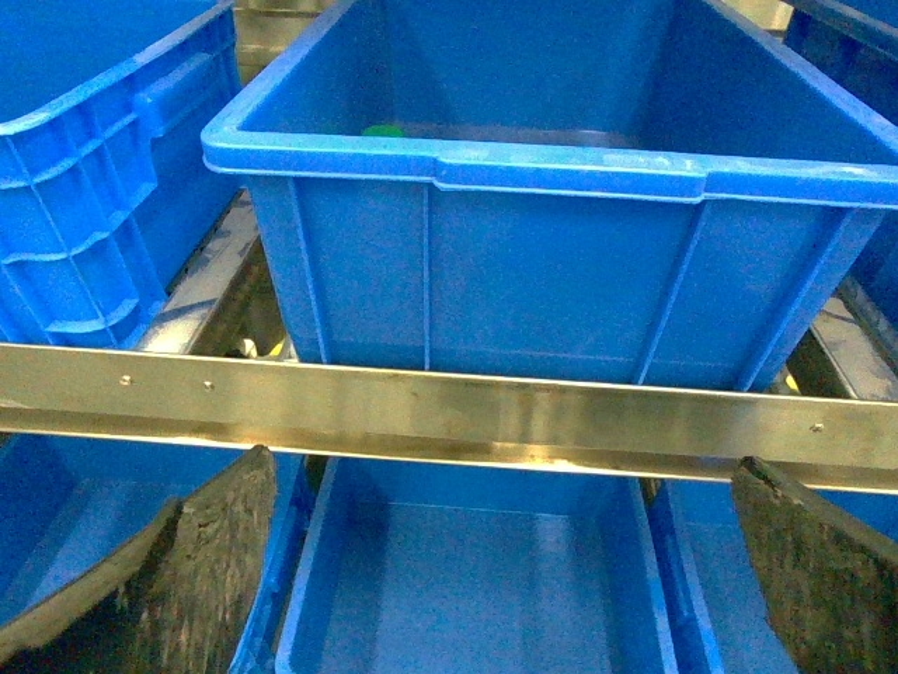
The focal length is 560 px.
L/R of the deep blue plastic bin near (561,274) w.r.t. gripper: Right.
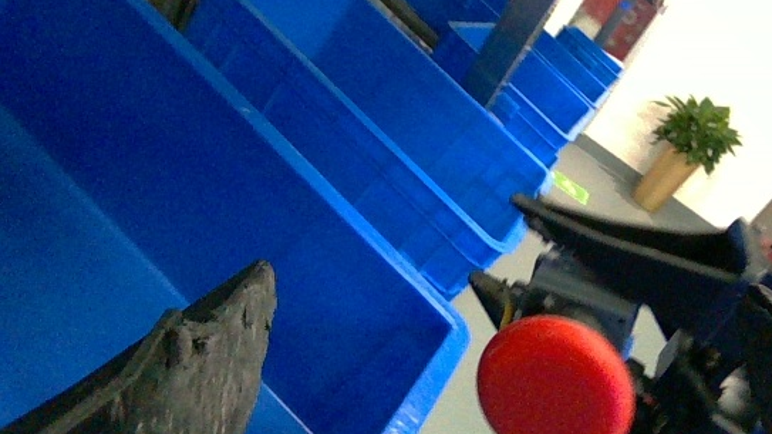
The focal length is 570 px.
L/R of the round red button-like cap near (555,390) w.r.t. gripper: Right.
